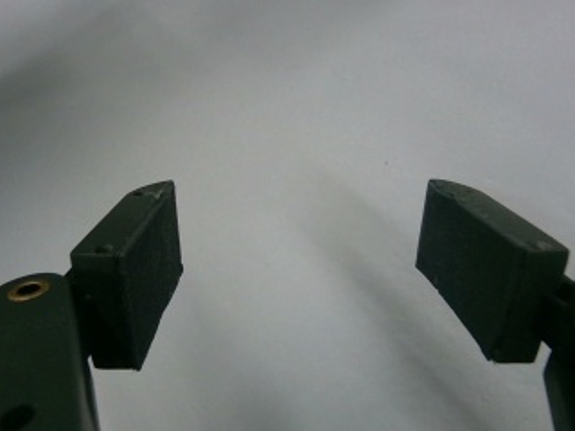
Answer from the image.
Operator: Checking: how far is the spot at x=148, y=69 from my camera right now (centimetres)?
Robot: 25.1 centimetres
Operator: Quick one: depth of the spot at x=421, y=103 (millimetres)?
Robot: 181 millimetres
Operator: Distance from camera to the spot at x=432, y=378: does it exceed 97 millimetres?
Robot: yes
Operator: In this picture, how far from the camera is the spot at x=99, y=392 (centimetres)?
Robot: 16.2 centimetres
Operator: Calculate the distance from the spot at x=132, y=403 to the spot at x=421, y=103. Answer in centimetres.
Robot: 18.0 centimetres
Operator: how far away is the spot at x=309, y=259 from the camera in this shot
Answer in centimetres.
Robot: 16.2 centimetres
